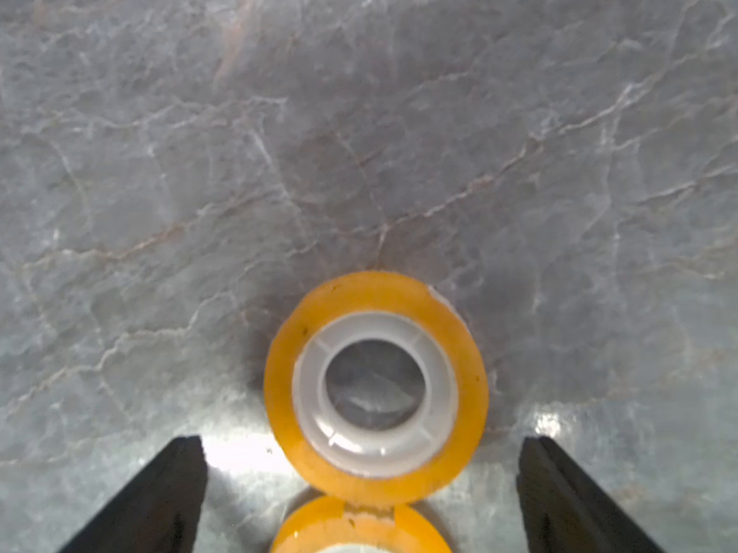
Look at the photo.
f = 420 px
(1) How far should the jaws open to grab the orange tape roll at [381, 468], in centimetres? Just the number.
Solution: 5.4
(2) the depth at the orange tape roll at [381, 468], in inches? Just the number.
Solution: 4.2
